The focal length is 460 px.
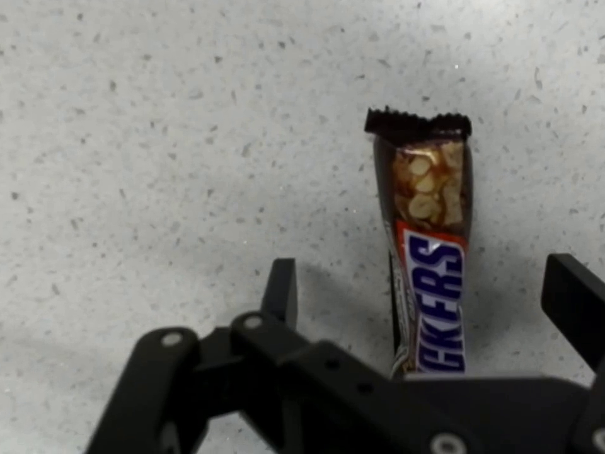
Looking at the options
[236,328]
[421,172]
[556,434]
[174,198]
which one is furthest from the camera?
[174,198]

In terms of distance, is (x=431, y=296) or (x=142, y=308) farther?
(x=142, y=308)

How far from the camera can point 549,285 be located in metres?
0.150

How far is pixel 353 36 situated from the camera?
0.148 meters

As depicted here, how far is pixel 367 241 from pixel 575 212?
7.8 centimetres

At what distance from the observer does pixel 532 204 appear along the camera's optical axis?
0.165 metres

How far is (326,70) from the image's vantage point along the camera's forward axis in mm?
152

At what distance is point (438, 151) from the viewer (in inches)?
5.46

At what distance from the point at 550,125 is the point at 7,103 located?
7.26 inches

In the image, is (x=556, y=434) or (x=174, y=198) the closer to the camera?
(x=556, y=434)

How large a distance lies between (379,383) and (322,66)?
10.7 centimetres

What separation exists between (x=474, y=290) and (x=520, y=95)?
0.245 feet

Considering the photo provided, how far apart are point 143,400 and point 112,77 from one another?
11.0 cm

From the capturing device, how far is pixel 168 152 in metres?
0.163

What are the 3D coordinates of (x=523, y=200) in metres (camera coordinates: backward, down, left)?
(-0.165, -0.010, -0.081)

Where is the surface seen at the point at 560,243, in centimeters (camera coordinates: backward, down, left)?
(-17.0, 0.6, -9.9)

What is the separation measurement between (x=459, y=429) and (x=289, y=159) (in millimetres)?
111

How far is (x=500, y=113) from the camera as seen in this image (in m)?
0.155

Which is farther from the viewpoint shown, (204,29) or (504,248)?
(504,248)

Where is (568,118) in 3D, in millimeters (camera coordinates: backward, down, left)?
(-154, -38, -93)

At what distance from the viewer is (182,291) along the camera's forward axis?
0.592ft

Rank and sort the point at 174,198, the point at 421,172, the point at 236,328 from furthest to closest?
the point at 174,198
the point at 421,172
the point at 236,328

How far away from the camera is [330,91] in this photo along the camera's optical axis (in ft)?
0.506
